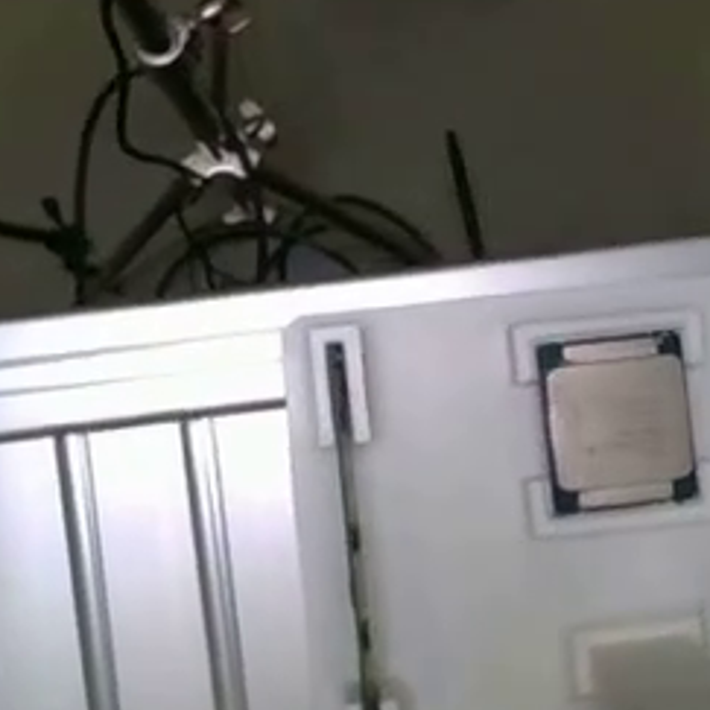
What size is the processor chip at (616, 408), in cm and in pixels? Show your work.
Physical size ≈ 5.0 cm
Endpoints: (609, 339), (626, 505)
Size in the image = √((626 − 609)² + (505 − 339)²) = 167 px
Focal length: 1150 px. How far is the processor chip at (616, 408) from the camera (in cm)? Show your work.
Distance = focal length × physical size ÷ size in the image = 1150 × 5.0 ÷ 167 = 34.4 cm
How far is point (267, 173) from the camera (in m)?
0.86
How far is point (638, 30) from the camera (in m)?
1.23
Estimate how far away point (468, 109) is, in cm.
121.5
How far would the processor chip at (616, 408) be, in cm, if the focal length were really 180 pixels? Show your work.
Distance = focal length × physical size ÷ size in the image = 180 × 5.0 ÷ 167 = 5.4 cm
